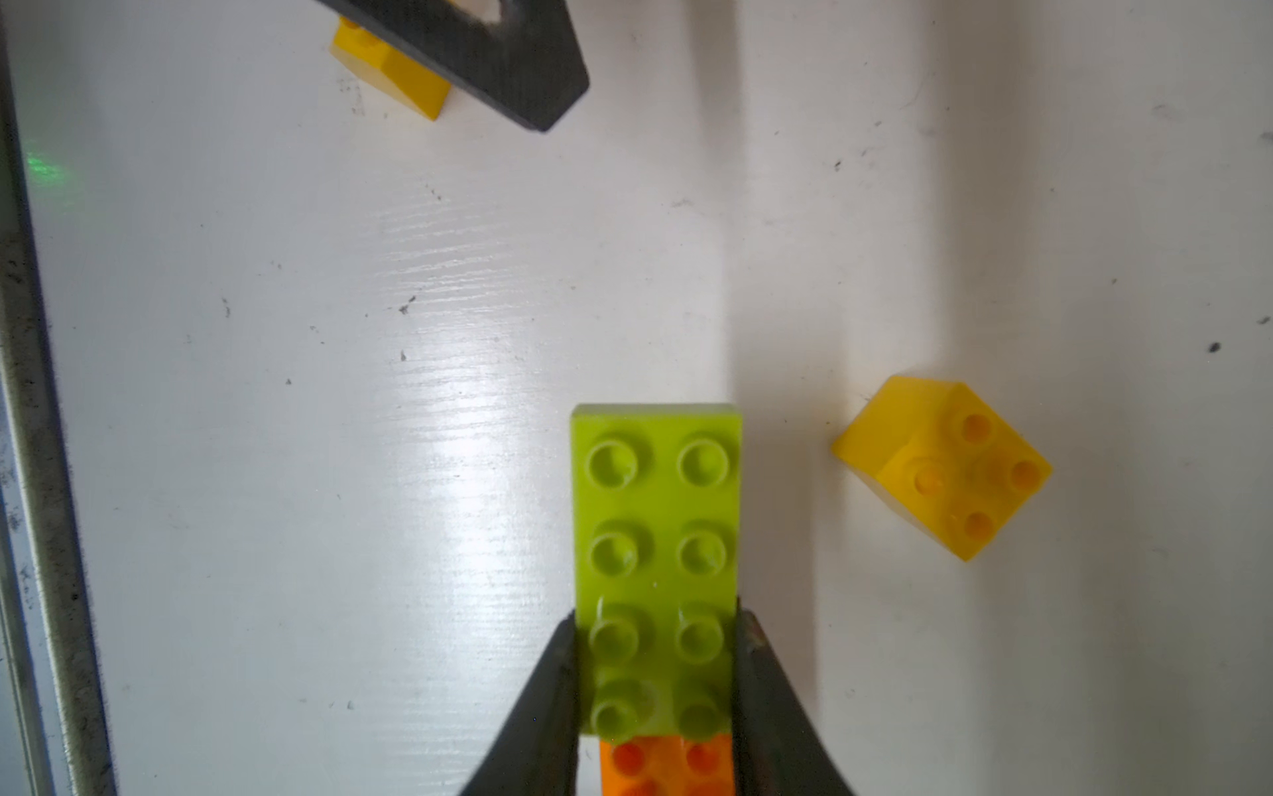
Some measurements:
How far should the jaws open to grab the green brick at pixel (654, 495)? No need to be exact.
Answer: 30 millimeters
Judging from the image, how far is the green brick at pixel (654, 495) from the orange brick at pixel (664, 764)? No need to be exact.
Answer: 52 millimeters
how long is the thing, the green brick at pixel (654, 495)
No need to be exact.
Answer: 58 millimeters
